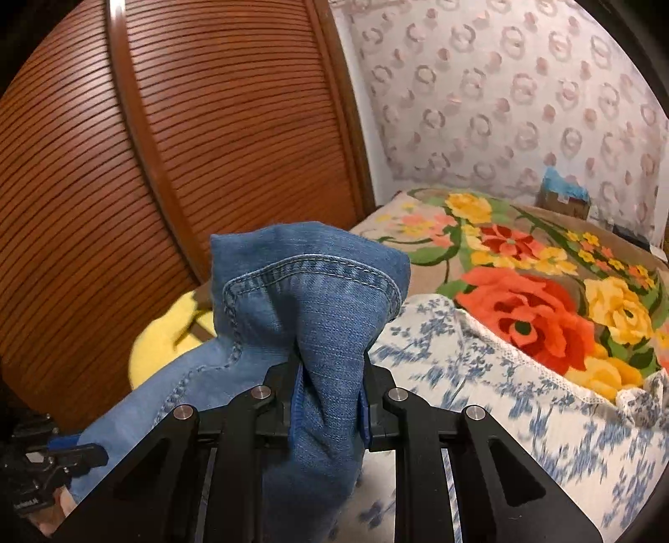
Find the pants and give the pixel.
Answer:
[309,292]

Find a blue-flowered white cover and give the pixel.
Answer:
[480, 396]

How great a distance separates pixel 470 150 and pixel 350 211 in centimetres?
106.9

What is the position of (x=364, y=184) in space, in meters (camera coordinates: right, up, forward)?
(0.156, 0.389, 1.031)

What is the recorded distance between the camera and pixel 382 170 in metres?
1.893

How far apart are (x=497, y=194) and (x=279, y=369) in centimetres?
185.9

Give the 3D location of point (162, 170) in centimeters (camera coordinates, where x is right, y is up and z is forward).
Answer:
(-36.4, 23.6, 45.1)

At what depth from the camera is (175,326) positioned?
385 millimetres

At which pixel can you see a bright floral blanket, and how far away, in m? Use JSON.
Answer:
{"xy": [543, 284], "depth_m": 0.529}

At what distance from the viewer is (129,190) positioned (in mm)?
436

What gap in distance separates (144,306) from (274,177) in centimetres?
51.0

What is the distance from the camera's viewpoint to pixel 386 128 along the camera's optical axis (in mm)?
1631

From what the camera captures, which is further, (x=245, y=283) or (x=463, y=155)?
(x=463, y=155)

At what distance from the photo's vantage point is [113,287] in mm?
453

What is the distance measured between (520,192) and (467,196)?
783 mm

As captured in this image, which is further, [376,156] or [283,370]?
[376,156]

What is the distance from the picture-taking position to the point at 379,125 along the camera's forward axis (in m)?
1.650

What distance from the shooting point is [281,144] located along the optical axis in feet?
2.257

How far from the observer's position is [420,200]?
0.989 meters

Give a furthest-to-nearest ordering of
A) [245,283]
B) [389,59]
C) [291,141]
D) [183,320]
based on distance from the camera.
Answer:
[389,59]
[291,141]
[183,320]
[245,283]
